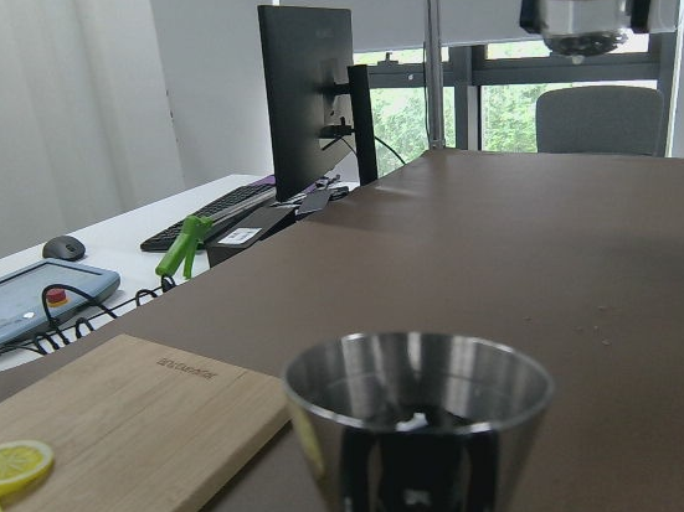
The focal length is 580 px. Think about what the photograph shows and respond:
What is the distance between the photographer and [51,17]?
2281 millimetres

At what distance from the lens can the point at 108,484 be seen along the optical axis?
0.405m

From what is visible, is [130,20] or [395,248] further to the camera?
[130,20]

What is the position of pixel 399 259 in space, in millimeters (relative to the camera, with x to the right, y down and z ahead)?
(79, 5, 792)

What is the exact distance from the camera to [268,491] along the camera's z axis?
0.409 m

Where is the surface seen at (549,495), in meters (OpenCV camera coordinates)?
(0.138, 0.159, 0.382)

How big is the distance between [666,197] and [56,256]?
1151 mm

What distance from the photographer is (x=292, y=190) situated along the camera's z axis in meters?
1.017

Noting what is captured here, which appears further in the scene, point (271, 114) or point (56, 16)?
point (56, 16)

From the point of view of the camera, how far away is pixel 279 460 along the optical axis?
0.438 meters

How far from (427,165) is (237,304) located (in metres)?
0.728

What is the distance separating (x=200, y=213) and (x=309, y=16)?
539mm

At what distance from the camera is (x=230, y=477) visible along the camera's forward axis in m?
0.421

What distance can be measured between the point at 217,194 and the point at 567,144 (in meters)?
1.371

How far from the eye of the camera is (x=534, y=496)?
15.06 inches

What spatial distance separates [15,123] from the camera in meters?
2.487

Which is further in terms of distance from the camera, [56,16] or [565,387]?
[56,16]
